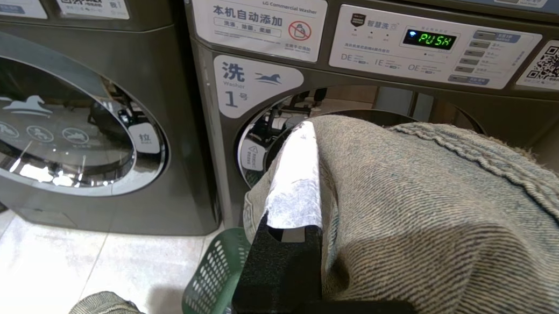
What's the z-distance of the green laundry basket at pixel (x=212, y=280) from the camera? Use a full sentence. From the lens, the green laundry basket at pixel (x=212, y=280) is about 1027 mm away.
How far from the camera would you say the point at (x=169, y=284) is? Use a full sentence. The point at (x=169, y=284) is at a depth of 1183 mm.
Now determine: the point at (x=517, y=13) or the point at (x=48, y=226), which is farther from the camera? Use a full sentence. Measured from the camera, the farther of the point at (x=517, y=13) and the point at (x=48, y=226) is the point at (x=48, y=226).
